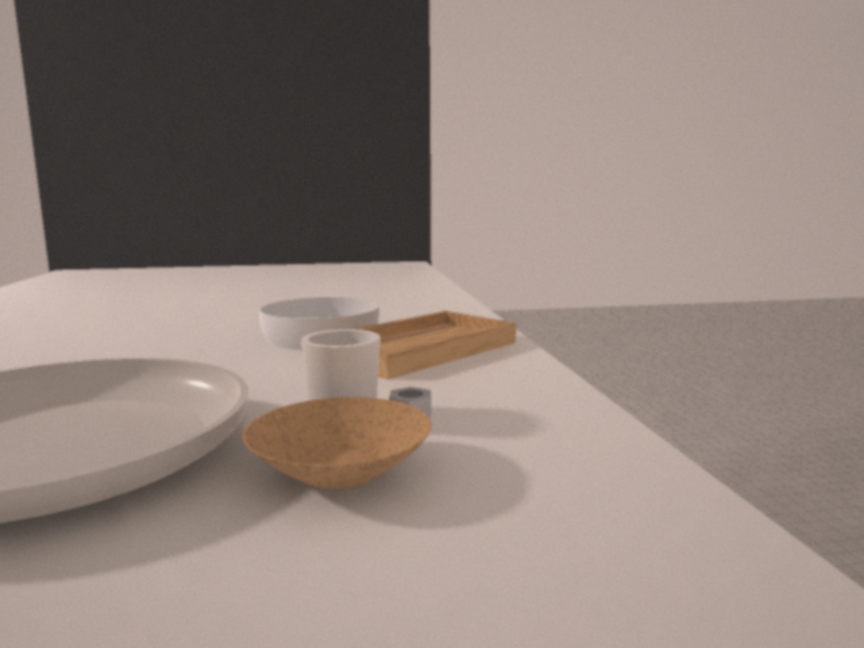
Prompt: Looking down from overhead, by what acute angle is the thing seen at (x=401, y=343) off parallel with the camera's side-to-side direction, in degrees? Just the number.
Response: 46

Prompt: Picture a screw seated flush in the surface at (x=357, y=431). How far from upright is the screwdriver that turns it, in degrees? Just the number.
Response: 39

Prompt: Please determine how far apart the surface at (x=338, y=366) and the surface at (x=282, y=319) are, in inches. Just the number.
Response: 8.1

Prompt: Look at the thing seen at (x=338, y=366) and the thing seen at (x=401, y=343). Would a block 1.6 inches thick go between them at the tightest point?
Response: yep

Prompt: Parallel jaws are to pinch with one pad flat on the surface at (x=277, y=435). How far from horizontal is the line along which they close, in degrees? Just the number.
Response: 48

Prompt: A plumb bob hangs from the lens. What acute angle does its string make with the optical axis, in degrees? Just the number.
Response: 78

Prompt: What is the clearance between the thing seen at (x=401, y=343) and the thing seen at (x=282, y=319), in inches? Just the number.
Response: 0.3

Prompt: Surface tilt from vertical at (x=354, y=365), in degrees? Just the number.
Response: 4

